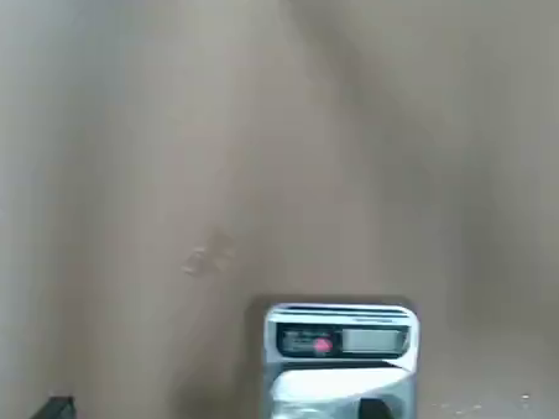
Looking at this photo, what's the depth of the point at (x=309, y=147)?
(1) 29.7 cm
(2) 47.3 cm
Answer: 2
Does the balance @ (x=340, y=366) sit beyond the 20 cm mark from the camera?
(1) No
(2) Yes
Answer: 2
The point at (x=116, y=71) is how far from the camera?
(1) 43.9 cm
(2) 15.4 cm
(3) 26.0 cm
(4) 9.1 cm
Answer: 1
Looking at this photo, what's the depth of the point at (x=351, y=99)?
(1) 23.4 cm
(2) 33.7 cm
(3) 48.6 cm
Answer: 3
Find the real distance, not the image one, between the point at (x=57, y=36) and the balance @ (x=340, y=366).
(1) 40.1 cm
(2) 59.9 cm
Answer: 1
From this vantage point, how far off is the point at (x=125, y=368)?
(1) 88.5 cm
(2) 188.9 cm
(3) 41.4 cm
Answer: 3
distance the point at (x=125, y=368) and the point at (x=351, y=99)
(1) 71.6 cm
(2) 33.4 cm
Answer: 2
